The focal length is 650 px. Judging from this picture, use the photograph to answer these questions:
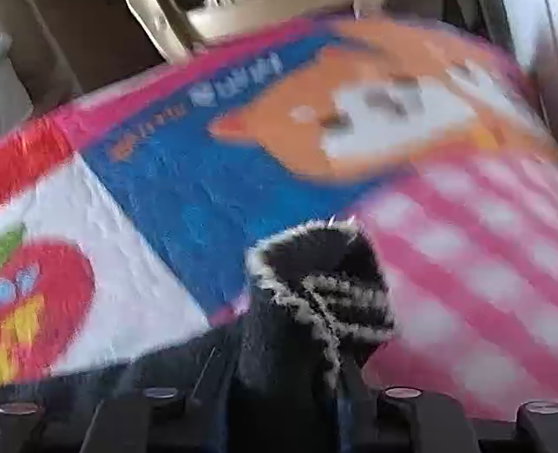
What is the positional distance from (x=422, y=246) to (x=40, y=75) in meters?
1.250

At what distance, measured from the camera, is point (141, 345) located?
0.236m

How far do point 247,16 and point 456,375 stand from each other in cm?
78.7

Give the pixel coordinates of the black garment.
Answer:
(315, 307)

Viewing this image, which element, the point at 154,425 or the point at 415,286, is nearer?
the point at 154,425

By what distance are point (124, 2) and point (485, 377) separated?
91.7 cm

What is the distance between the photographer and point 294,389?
0.117 m

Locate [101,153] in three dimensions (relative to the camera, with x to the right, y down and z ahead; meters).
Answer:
(-0.102, -0.042, 0.365)

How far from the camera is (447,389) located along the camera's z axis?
16.5cm

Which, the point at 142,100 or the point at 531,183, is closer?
the point at 531,183

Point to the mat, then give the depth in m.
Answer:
(141,194), 0.318 m

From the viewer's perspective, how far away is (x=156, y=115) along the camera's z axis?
373mm

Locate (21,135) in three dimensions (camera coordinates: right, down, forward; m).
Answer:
(-0.183, -0.064, 0.434)

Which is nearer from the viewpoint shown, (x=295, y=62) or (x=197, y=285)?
(x=197, y=285)

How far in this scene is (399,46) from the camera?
1.269ft

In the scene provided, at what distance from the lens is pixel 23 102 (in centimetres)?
122.8

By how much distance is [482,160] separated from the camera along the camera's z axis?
266mm

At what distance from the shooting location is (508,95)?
35.3cm
